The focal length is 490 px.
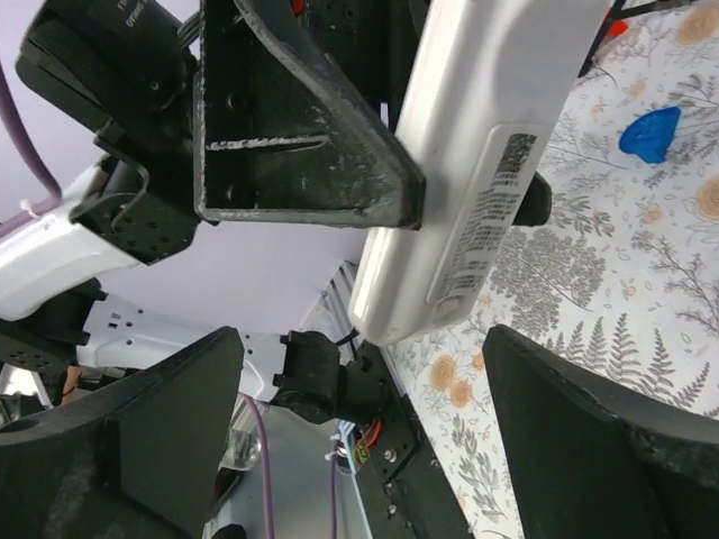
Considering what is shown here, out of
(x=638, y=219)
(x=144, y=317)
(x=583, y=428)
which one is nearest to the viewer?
(x=583, y=428)

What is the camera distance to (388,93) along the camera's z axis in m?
0.206

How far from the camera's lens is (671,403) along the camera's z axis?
32.4 cm

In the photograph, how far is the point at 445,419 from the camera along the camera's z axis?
49.8cm

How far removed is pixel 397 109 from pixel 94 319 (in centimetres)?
38.0

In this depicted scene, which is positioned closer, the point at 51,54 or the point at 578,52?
the point at 578,52

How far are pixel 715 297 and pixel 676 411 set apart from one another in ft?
1.024

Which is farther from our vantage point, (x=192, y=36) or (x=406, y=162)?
(x=192, y=36)

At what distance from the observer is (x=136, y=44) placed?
22.4cm

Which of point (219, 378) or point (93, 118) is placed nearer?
point (219, 378)

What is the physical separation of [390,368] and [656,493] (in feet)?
1.840

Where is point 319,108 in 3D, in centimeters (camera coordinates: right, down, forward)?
(-1.1, -4.5, 13.7)

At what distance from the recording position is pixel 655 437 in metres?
0.063

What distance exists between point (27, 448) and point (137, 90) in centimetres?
21.7

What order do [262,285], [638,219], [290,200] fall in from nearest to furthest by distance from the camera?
[290,200] < [638,219] < [262,285]

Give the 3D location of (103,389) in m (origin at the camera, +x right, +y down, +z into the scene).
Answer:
(-0.050, 0.023, 0.094)

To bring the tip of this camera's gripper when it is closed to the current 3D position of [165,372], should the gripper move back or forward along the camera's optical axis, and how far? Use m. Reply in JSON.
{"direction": "back", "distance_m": 0.046}

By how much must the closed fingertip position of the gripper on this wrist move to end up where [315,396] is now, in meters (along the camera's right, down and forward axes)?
(-0.049, 0.117, 0.374)

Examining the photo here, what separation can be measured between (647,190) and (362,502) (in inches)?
17.25

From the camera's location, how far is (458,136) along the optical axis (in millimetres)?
113

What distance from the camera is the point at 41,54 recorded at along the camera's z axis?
0.215 meters

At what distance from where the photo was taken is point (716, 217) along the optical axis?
0.346 m

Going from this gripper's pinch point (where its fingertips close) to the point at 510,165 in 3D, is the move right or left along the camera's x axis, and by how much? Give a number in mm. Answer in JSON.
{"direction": "right", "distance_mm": 36}

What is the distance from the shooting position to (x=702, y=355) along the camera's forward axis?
31.9 centimetres

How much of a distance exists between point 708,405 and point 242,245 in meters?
0.658

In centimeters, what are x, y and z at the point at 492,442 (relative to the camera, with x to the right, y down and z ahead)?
(12.1, 15.8, 43.7)

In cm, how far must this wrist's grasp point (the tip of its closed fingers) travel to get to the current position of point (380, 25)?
13.3
